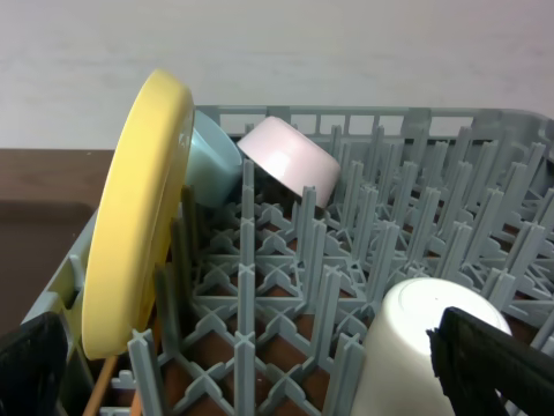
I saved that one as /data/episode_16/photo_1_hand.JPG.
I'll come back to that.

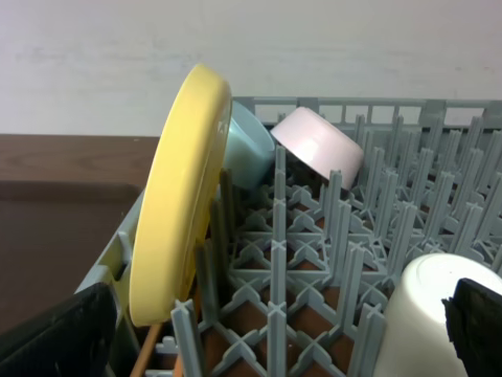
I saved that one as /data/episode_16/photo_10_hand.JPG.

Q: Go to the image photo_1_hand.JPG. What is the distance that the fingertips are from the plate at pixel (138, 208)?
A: 94 millimeters, roughly.
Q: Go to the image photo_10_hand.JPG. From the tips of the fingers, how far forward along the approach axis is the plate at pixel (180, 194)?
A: 80 millimeters ahead.
